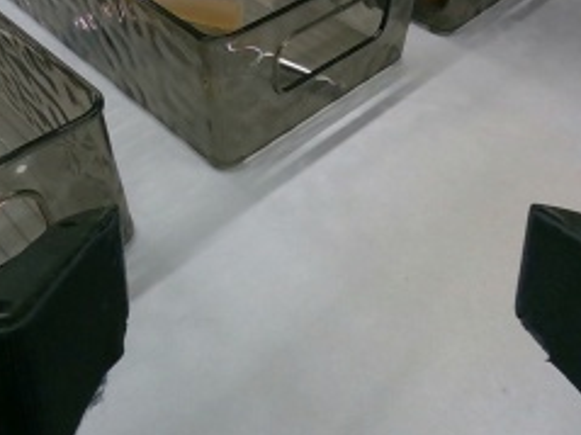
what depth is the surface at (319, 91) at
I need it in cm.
28.1
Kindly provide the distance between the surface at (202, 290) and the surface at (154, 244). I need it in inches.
1.3
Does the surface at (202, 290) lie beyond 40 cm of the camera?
No
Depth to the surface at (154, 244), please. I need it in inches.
9.3
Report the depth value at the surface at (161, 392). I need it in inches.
7.7
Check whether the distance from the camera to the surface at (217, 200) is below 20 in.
Yes
